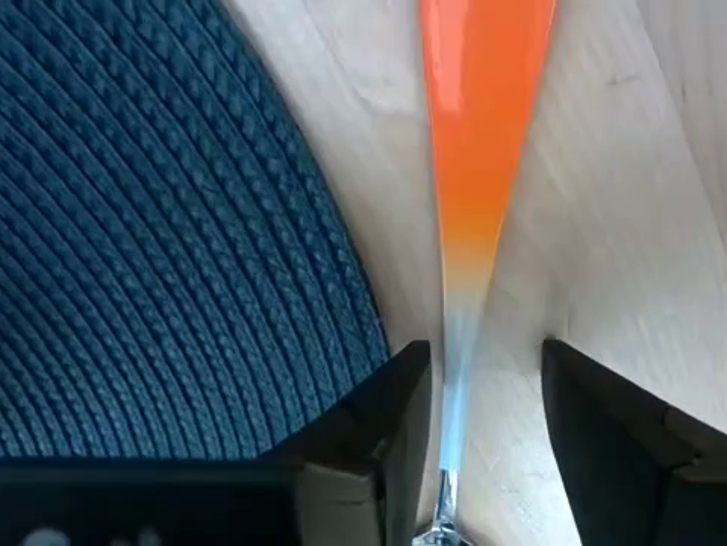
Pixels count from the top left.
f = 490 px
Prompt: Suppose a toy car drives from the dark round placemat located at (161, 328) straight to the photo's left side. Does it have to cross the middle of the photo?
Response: no

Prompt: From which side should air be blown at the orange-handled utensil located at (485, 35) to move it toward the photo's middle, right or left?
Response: right

